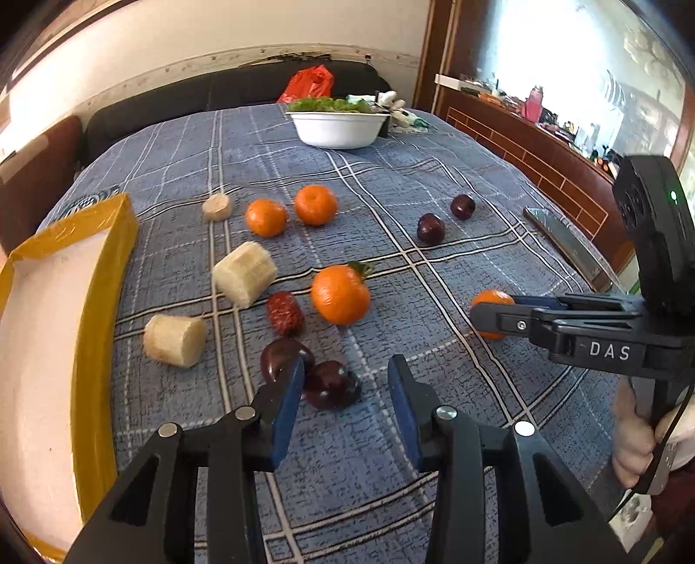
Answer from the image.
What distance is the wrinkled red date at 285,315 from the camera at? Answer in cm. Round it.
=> The depth is 15 centimeters.
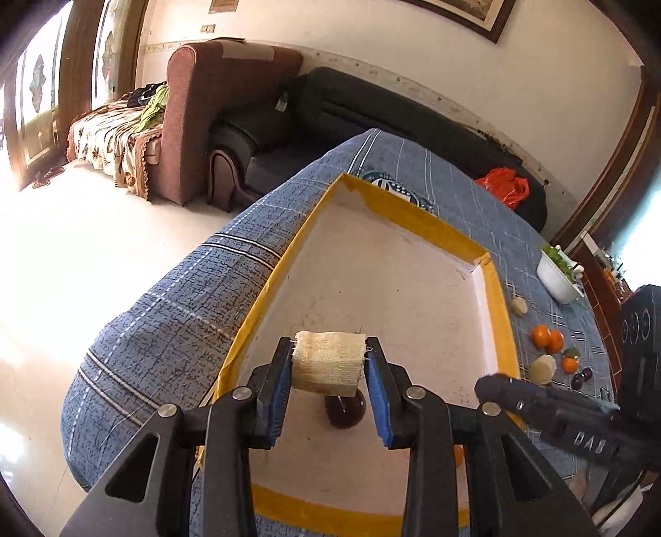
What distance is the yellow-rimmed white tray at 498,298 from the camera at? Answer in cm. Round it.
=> The depth is 25 centimeters.
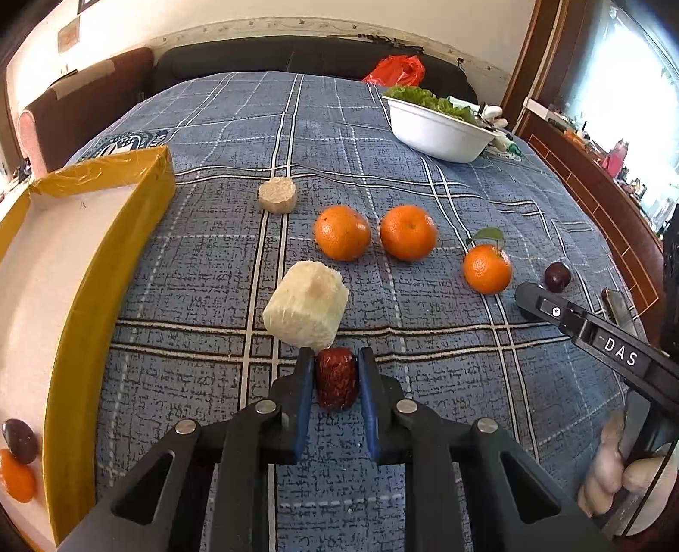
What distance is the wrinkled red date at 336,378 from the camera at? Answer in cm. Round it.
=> The depth is 11 centimeters.
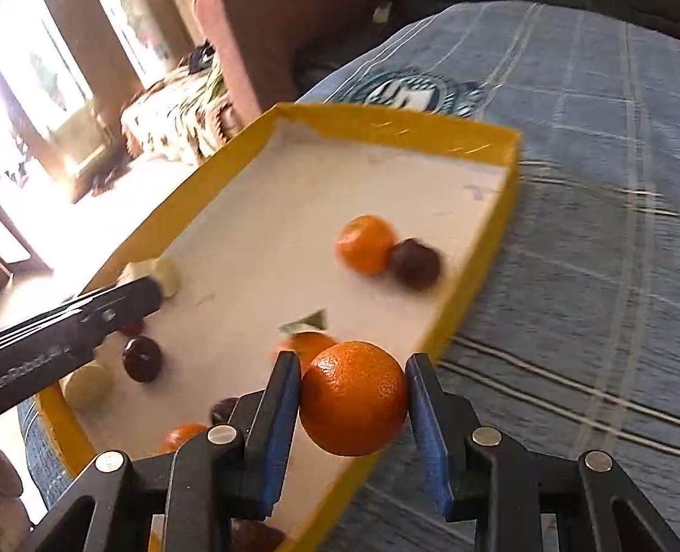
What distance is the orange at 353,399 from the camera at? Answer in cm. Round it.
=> The depth is 10 centimeters.
